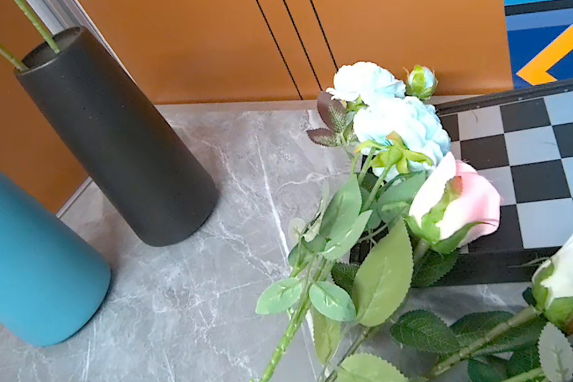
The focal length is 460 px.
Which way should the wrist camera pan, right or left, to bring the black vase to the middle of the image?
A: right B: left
B
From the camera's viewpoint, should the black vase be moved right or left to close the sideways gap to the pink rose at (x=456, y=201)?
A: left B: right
B
